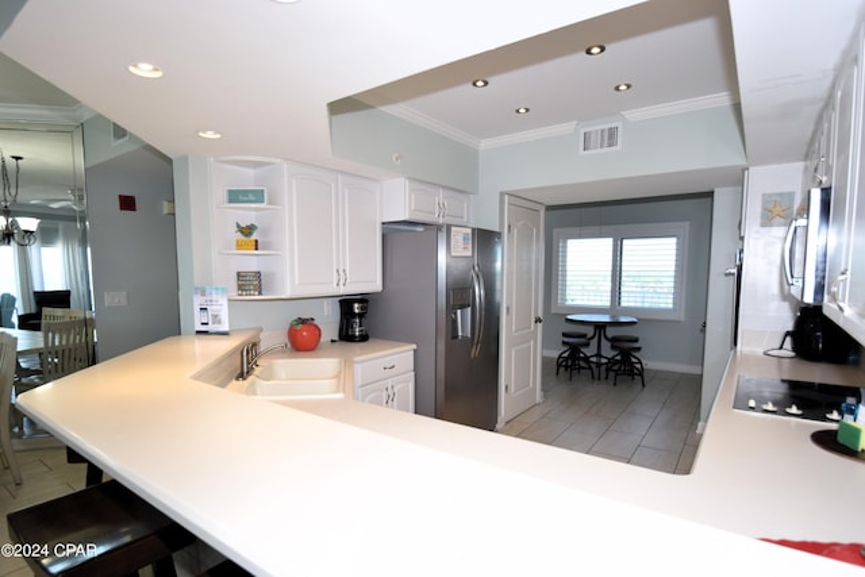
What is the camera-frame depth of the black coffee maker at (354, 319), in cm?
331.2
